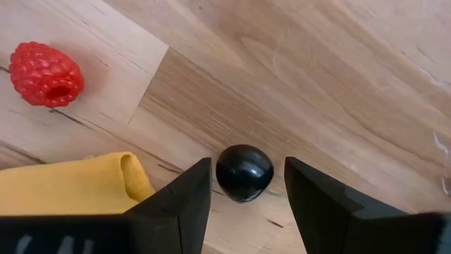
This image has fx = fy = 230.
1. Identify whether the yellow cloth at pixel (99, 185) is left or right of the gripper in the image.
Left
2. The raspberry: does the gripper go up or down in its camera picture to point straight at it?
Up
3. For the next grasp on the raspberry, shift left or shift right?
Left
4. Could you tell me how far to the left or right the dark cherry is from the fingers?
0.3cm to the left
